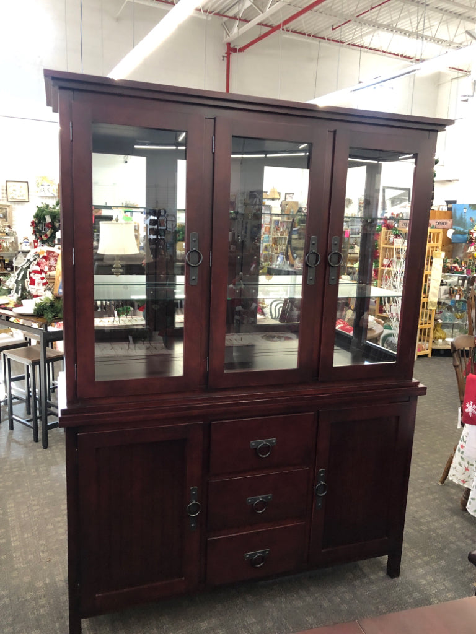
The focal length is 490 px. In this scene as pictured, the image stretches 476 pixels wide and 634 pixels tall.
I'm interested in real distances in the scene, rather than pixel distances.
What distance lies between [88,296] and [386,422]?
4.47 ft

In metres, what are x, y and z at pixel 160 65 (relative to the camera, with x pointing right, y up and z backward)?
(-1.23, 4.00, -7.74)

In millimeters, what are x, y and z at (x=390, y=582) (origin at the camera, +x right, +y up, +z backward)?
(705, -1229, -2254)

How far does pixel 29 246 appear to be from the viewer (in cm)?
726

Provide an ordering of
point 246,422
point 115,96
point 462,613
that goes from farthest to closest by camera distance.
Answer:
1. point 246,422
2. point 115,96
3. point 462,613

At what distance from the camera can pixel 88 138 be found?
158cm

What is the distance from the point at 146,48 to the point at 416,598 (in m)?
5.89

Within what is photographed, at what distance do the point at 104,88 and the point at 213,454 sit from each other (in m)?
1.35

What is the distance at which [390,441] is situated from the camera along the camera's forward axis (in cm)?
217

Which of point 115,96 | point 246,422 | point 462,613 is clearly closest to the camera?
point 462,613

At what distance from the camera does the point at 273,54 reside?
8.55 meters

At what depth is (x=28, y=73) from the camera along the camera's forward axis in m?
7.13

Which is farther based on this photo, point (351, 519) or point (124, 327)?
point (351, 519)

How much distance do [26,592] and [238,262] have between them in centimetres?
169

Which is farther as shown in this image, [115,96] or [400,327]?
[400,327]

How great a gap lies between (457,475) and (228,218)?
6.67ft

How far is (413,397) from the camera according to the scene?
216 centimetres

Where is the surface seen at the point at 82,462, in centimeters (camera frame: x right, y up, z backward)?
(-56, -52, -175)

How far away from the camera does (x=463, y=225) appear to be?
6.53 meters

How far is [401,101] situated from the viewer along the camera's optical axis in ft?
32.3

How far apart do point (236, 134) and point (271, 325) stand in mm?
765

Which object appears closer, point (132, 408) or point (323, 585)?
point (132, 408)

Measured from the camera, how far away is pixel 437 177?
10.0m
